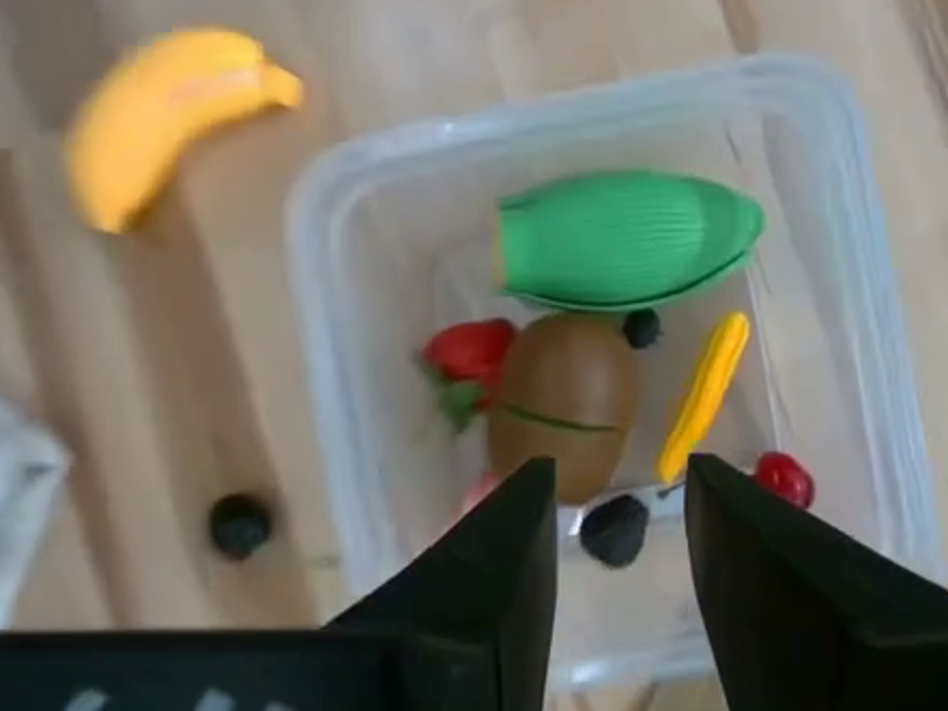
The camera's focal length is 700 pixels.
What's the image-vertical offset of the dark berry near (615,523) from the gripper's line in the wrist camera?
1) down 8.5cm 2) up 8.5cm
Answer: 1
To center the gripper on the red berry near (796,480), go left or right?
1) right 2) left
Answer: 1
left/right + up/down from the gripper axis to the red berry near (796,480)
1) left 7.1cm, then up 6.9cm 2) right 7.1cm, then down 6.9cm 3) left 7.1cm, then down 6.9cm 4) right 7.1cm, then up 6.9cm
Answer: 2
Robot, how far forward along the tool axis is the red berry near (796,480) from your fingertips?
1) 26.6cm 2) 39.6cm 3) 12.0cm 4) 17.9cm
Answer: 3
